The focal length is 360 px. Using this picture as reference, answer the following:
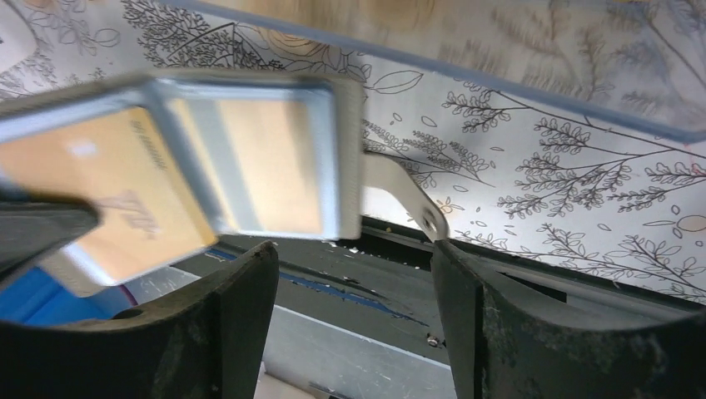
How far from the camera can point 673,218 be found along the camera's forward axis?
5.37 inches

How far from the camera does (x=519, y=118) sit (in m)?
0.132

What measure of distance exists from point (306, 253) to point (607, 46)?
20.3cm

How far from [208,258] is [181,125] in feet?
0.640

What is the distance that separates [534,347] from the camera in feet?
0.210

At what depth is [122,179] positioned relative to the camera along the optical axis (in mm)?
150

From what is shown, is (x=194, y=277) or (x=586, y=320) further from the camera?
(x=194, y=277)

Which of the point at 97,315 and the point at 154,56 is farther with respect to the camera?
the point at 97,315

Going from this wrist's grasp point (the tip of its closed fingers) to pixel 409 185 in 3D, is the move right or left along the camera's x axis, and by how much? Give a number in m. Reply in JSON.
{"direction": "right", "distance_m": 0.025}

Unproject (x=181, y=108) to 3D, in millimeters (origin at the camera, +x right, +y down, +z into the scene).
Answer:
(-69, -38, 141)

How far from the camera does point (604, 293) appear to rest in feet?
0.586

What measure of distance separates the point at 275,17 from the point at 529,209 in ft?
0.436

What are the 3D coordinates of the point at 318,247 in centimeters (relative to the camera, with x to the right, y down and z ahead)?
(-2.6, 2.9, 24.3)

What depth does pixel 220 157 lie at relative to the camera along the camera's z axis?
15.9 cm

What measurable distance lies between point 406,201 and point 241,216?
0.085 meters

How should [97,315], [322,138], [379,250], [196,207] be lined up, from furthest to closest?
1. [97,315]
2. [379,250]
3. [196,207]
4. [322,138]

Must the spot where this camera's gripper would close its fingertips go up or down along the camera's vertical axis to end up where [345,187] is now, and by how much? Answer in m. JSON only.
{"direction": "up", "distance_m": 0.026}

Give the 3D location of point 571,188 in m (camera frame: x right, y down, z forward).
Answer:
(0.086, -0.006, 0.143)

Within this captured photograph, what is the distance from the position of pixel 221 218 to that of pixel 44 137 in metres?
0.078

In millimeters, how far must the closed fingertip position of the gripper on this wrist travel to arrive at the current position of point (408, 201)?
36

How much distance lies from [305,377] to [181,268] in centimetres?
24.1

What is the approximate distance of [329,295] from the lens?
28.2cm

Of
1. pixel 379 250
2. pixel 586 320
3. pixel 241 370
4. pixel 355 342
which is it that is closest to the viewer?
pixel 586 320

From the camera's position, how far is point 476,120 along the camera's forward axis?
138 mm

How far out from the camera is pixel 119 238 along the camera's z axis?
0.167m

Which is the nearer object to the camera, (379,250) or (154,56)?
(154,56)

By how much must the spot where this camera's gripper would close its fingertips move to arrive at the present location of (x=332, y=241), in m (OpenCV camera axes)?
(-0.015, 0.006, 0.084)
